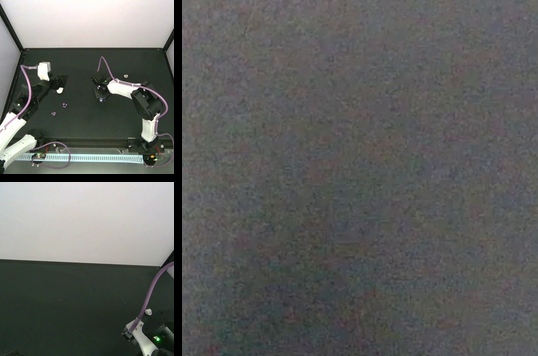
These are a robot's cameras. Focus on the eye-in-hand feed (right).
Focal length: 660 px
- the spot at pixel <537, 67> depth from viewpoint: 108 mm
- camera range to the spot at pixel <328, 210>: 104 mm
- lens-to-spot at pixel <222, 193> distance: 101 mm
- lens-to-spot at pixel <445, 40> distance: 105 mm
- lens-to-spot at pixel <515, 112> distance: 108 mm
